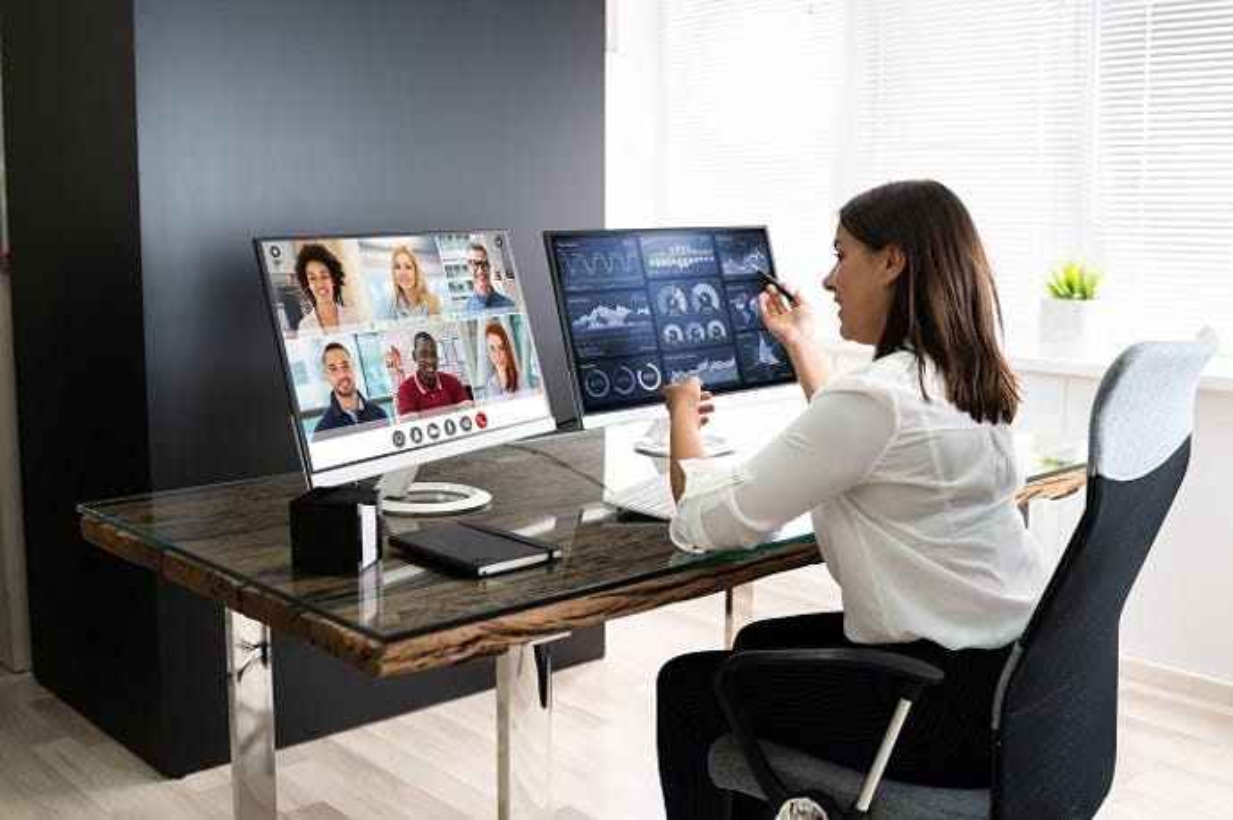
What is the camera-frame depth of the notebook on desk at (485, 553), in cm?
193.8
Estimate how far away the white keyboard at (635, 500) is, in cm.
228.8
